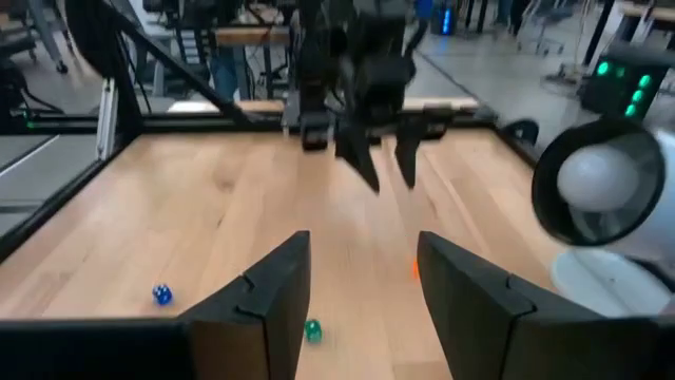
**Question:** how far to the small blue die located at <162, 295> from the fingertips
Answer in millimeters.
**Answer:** 302 mm

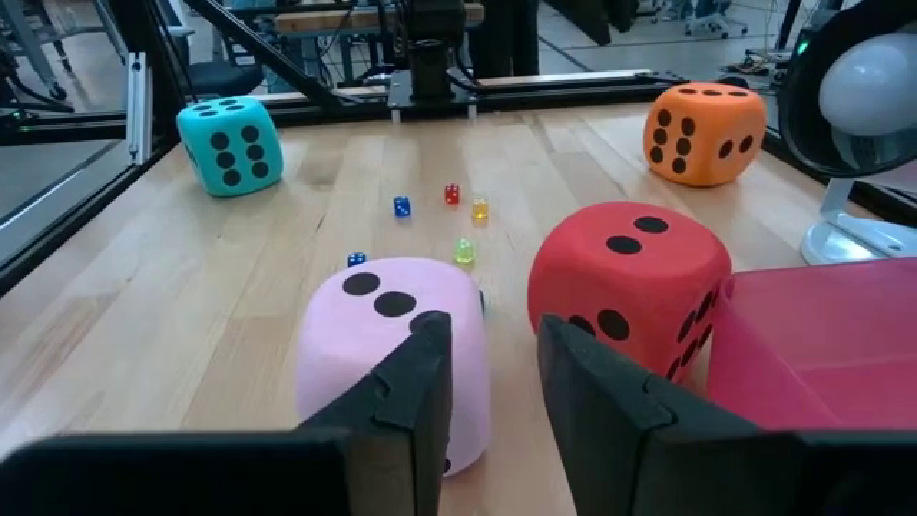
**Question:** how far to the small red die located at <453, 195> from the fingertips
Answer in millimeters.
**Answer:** 342 mm

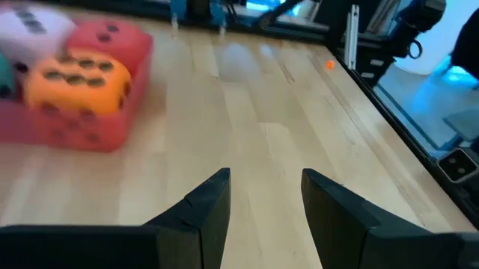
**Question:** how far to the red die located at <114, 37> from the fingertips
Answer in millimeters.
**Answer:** 296 mm

